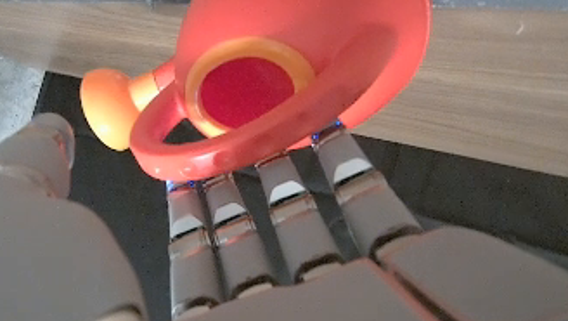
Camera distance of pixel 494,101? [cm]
It's about 36.0 centimetres away.
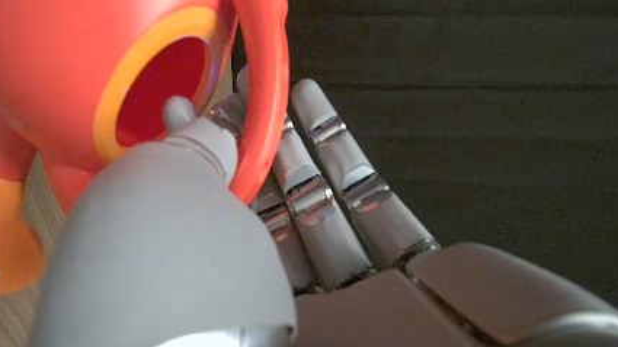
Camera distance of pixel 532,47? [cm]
It's about 57.9 centimetres away.
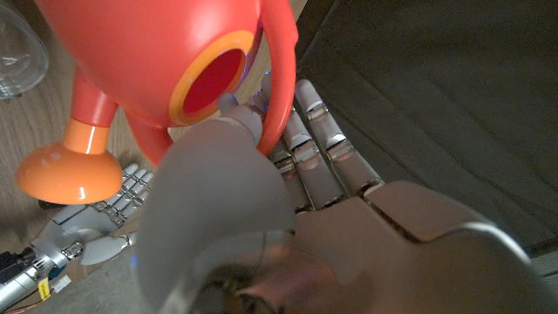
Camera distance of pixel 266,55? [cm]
It's about 60.9 centimetres away.
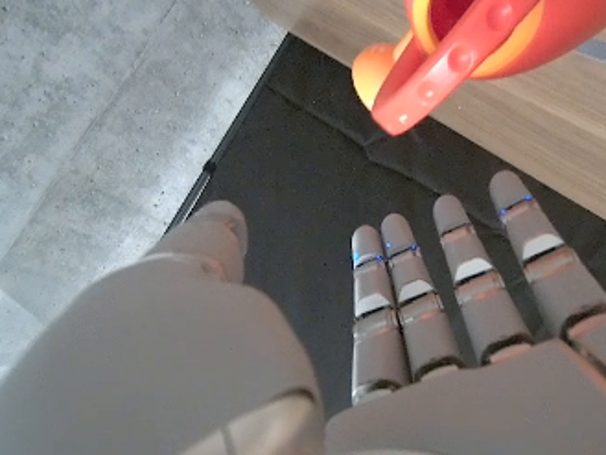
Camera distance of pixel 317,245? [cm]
It's about 73.2 centimetres away.
